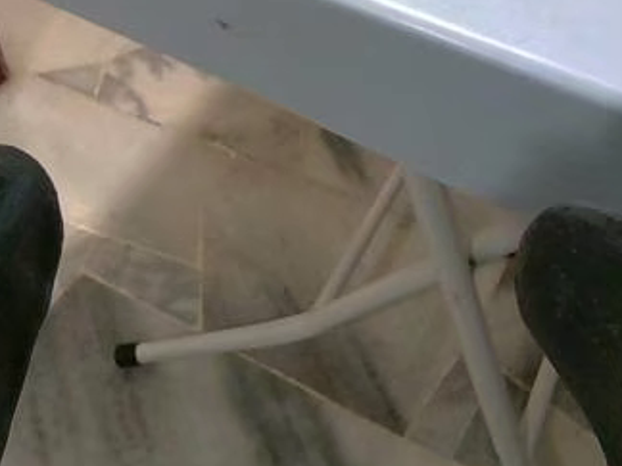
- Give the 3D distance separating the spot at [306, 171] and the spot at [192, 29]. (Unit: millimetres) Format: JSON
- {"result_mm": 869}
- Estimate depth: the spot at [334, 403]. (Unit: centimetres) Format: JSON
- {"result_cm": 90.6}
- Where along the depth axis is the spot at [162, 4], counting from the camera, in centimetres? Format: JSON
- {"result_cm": 18.2}
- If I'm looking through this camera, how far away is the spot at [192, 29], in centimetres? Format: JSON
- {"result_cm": 18.3}
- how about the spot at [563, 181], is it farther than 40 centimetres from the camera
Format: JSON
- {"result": false}
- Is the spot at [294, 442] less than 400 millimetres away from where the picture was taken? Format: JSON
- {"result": false}
